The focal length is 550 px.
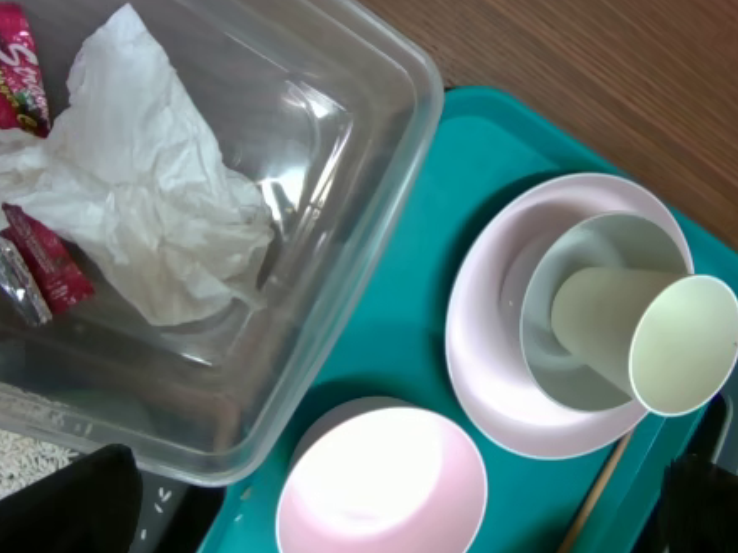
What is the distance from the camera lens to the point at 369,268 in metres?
0.213

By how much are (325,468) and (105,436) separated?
5.90 inches

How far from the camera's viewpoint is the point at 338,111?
30.0 cm

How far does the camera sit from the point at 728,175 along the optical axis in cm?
38.3

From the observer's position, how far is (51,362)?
268 mm

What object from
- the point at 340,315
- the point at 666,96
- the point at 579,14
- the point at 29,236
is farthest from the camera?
the point at 666,96

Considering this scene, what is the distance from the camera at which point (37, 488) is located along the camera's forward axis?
77 millimetres

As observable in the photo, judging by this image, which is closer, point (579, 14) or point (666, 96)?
point (579, 14)

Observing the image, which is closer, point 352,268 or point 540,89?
point 352,268

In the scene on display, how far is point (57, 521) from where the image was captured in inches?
2.98

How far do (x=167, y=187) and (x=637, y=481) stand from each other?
386 millimetres

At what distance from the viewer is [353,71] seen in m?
0.267

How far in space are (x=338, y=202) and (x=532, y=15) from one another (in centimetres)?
16.4

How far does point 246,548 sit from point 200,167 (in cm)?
22.5

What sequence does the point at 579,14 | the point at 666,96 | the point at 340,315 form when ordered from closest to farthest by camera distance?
1. the point at 340,315
2. the point at 579,14
3. the point at 666,96

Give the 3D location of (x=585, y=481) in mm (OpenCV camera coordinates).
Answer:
(161, 152, 391)

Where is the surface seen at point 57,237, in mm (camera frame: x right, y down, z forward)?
(-134, -17, 244)

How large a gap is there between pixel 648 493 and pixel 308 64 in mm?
383

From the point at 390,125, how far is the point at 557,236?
15.2 centimetres

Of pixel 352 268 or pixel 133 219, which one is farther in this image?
pixel 133 219

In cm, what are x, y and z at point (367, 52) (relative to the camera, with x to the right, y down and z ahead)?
(0.0, -8.8, 21.5)

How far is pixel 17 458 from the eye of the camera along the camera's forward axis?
0.288 m

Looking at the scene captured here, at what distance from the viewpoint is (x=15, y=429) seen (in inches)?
7.57
